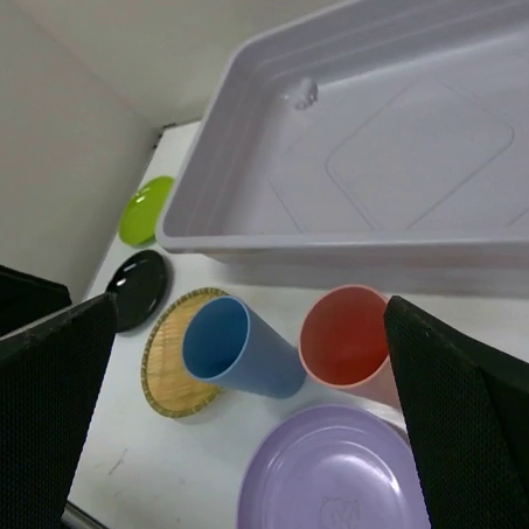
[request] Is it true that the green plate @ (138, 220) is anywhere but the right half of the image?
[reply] yes
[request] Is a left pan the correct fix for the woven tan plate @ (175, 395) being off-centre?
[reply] yes
